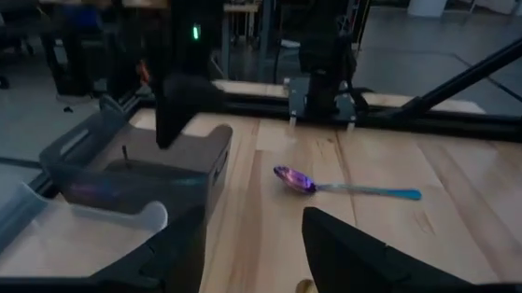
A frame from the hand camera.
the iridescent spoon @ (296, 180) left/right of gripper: Right
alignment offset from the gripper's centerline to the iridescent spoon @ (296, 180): Right 7.6 cm / down 9.8 cm
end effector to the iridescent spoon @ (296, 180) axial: 28.8 cm
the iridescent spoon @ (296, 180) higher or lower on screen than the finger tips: Higher
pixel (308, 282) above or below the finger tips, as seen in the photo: Below
